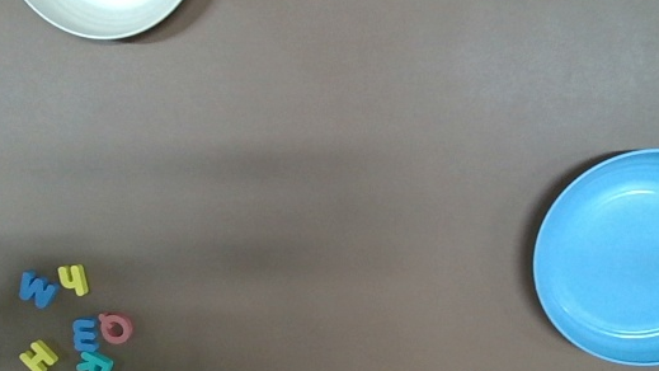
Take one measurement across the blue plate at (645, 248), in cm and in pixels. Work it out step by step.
Actual span: about 19.6 cm
Edges: (643, 150), (643, 365)
Apparent span = 365 - 150 = 215 px
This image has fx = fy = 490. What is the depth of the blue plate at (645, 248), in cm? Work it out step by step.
Depth = focal length * actual span / apparent span = 490 * 19.6 / 215 = 44.7 cm
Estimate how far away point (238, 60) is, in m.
0.460
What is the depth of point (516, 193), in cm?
45.3
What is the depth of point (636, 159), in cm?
42.2
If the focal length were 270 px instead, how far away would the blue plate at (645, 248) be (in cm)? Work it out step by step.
Depth = focal length * actual span / apparent span = 270 * 19.6 / 215 = 24.6 cm
